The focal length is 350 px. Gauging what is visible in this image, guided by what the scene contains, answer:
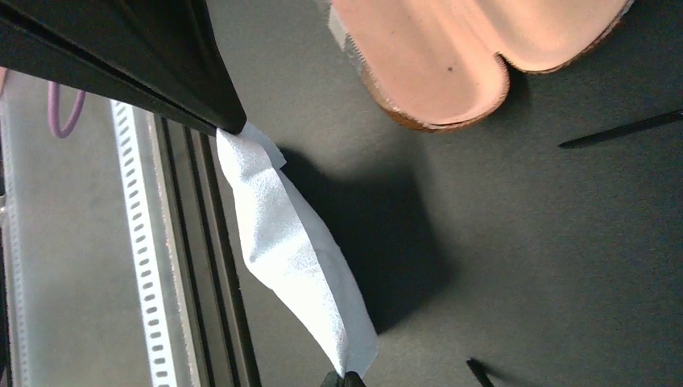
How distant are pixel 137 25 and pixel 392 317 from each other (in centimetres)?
16.5

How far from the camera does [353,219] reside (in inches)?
7.79

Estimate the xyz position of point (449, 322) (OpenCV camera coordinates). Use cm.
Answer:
(5.4, 6.1, 16.7)

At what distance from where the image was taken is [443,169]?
6.68 inches

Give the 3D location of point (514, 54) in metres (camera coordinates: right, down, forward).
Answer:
(0.073, -0.058, 0.143)

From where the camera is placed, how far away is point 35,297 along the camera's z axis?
1.572ft

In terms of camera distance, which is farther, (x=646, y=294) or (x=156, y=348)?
(x=156, y=348)

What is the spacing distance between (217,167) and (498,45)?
8.00 inches

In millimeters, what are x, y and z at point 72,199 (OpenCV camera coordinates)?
(-318, 6, 414)

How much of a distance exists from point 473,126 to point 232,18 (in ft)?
0.66

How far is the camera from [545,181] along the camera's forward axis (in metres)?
0.15

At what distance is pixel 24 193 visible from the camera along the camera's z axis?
0.51 m

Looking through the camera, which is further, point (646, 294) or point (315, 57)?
point (315, 57)

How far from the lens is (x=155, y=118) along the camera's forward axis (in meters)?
0.32

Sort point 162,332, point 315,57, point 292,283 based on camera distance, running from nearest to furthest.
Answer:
point 292,283
point 315,57
point 162,332

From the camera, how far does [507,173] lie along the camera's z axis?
6.05 inches

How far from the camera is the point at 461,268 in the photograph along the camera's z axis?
0.16m

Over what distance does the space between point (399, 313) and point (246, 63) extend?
19.6 cm

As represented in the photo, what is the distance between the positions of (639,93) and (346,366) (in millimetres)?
144

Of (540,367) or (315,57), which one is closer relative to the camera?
(540,367)

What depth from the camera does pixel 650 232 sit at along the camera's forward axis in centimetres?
12.7

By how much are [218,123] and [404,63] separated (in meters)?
0.09

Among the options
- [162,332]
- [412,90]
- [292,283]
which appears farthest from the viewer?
[162,332]
